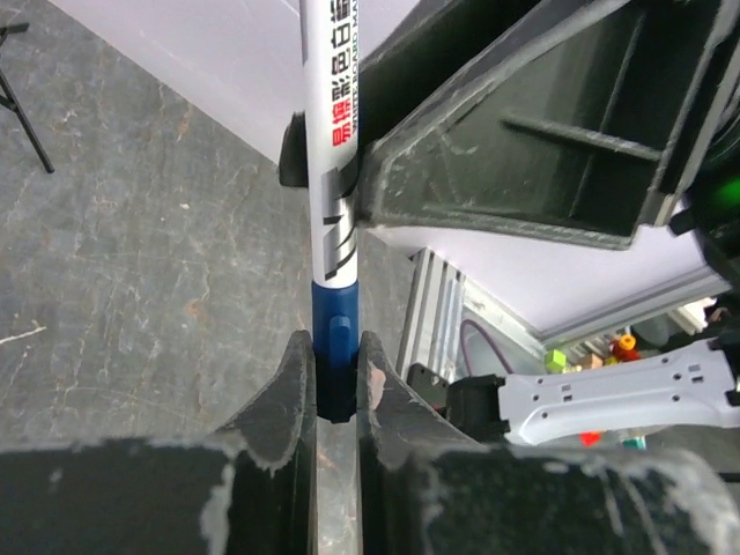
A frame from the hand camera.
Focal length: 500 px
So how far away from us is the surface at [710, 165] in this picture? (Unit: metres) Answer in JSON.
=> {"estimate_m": 0.211}
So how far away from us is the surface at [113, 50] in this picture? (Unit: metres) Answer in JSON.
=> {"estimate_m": 0.582}
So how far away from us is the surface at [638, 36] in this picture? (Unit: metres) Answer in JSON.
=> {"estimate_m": 0.121}
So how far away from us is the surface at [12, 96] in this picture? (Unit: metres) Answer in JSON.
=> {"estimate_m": 0.457}
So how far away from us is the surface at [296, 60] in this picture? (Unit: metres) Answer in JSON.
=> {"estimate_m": 0.600}
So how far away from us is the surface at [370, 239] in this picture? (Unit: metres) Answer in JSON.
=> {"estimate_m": 0.731}
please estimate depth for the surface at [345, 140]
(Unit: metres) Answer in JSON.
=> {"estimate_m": 0.096}
